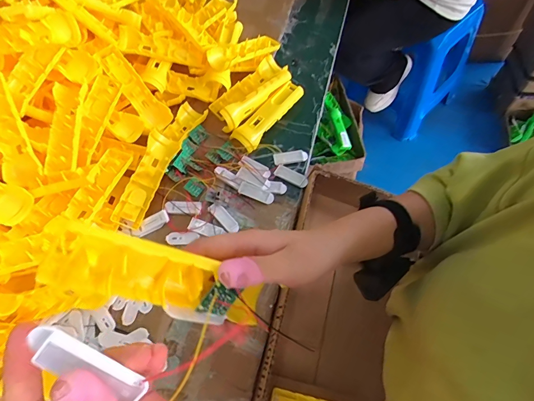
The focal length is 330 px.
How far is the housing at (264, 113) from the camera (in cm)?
60.8
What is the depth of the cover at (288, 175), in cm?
56.5
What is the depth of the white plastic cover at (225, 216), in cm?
52.6
